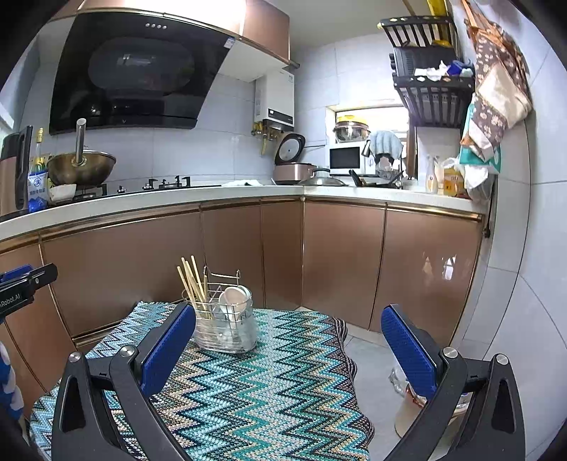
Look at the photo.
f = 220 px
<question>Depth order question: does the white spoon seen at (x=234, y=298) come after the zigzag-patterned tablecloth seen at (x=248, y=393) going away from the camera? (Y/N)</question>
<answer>Y</answer>
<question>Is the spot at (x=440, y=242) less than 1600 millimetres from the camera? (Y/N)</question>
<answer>Y</answer>
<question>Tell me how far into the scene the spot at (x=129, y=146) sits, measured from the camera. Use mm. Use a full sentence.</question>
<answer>The spot at (x=129, y=146) lies at roughly 857 millimetres from the camera.</answer>
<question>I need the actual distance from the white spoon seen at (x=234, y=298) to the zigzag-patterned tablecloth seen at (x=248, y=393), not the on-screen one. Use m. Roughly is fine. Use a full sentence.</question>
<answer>The actual distance between the white spoon seen at (x=234, y=298) and the zigzag-patterned tablecloth seen at (x=248, y=393) is close to 0.18 metres.</answer>
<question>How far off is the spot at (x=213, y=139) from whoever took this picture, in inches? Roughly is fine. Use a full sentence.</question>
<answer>From the viewpoint of this photo, the spot at (x=213, y=139) is 50 inches away.</answer>
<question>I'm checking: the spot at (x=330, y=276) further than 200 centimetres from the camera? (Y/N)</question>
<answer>N</answer>
